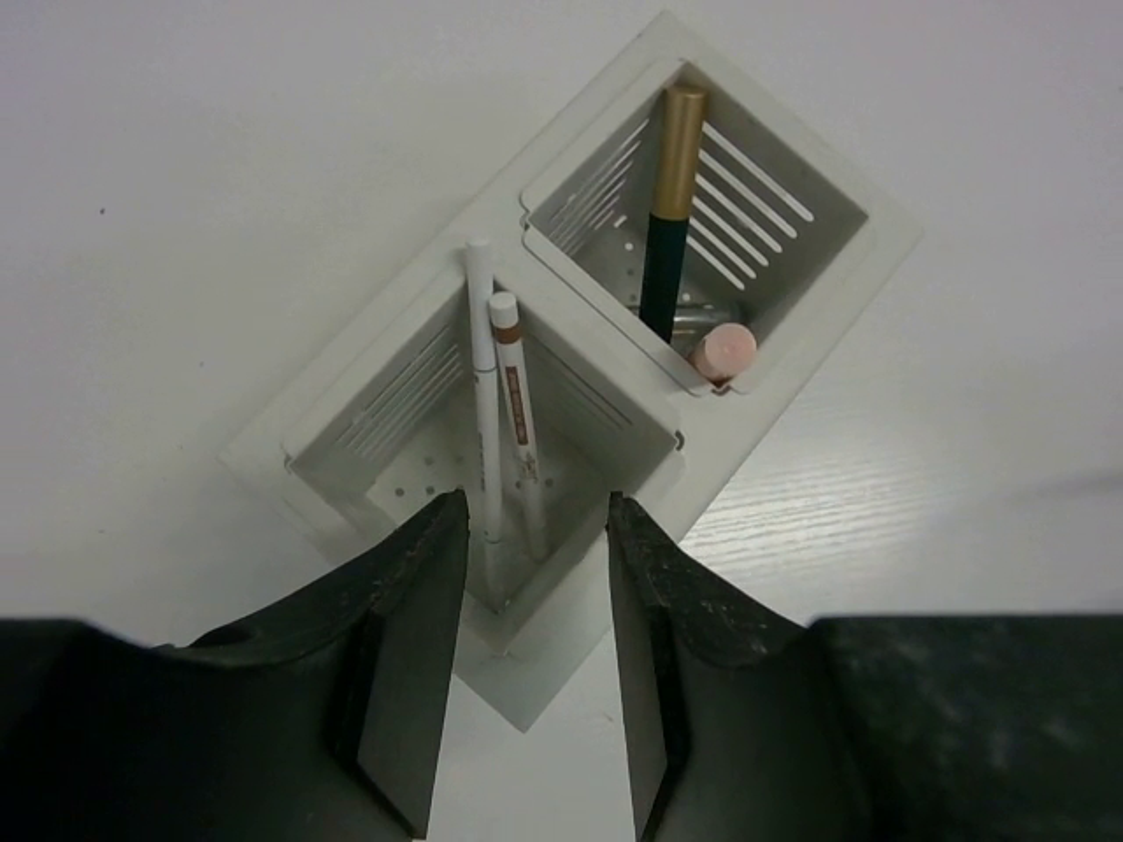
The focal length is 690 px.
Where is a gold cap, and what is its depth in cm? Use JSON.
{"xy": [685, 100], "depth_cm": 20.9}
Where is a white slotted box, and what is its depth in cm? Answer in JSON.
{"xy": [797, 241], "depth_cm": 23.6}
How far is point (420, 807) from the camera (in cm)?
10.6
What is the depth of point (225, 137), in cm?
32.6
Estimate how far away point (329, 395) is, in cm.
18.0
